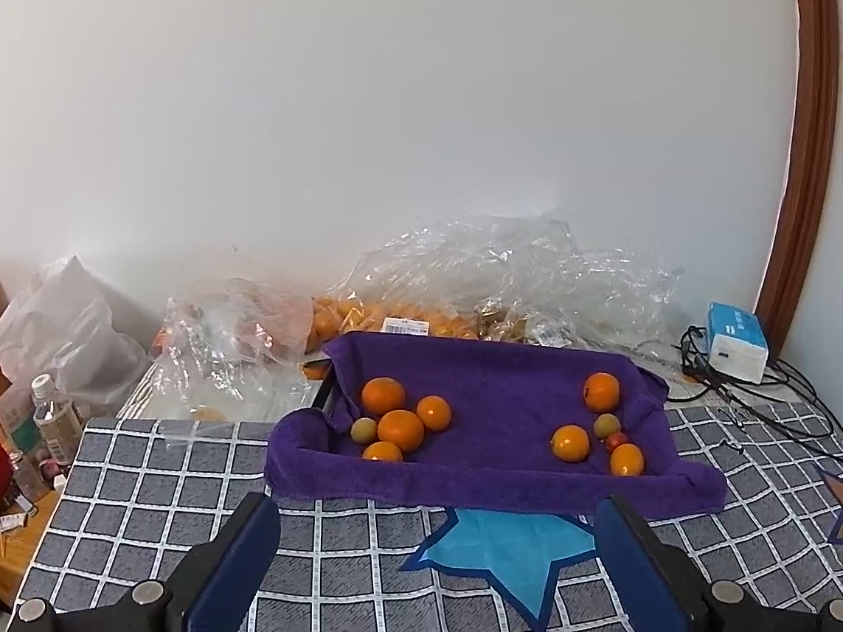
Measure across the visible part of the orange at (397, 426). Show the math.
Physical span ≈ 4.0 cm
Edges: (380, 418), (423, 439)
Span in pixels = √((423 - 380)² + (439 - 418)²) = 48 px
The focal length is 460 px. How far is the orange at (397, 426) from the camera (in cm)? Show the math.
Depth = focal length × physical span / span in pixels = 460 × 4.0 / 48 = 38.3 cm
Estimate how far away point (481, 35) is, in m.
0.447
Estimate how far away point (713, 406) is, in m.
0.472
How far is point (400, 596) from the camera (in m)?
0.278
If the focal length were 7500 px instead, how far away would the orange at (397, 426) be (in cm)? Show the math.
Depth = focal length × physical span / span in pixels = 7500 × 4.0 / 48 = 625.0 cm
